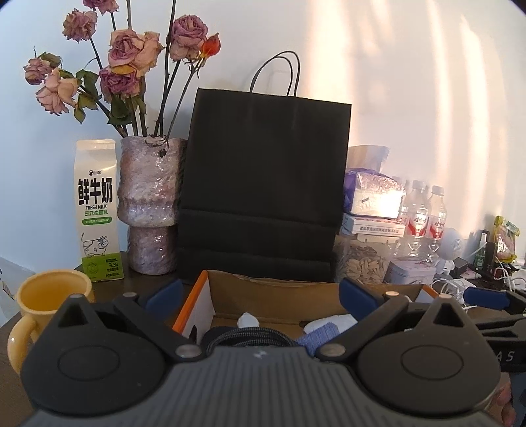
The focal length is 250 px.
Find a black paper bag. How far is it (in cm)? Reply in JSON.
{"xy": [263, 187], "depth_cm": 37.7}
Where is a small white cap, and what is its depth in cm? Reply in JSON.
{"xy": [248, 320], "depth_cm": 29.3}
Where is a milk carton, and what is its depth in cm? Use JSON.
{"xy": [97, 210], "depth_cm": 32.1}
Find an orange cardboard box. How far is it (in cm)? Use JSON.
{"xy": [194, 303], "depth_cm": 23.4}
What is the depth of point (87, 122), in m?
0.43
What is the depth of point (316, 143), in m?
0.36
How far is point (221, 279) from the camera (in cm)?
30.4
